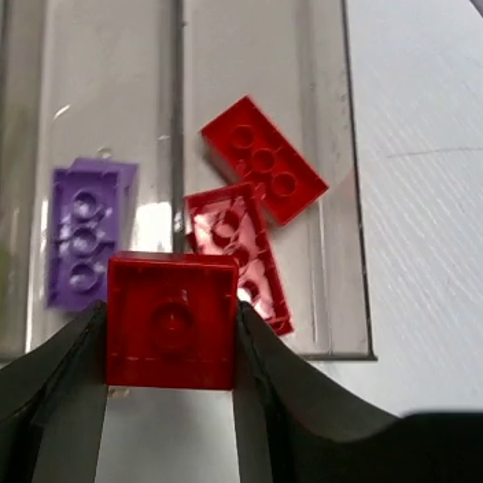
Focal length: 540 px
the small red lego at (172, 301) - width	1.2in
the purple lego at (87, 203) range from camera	9.6in
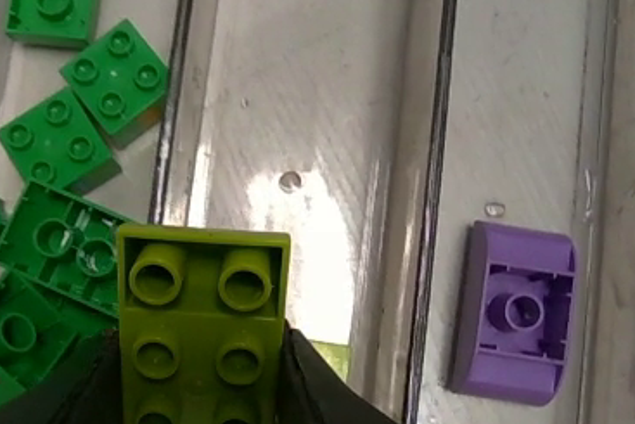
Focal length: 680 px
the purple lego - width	1.4in
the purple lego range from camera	9.1in
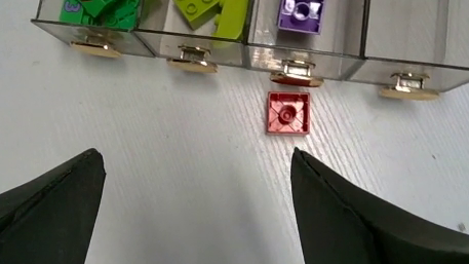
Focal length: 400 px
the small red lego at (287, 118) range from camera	12.3in
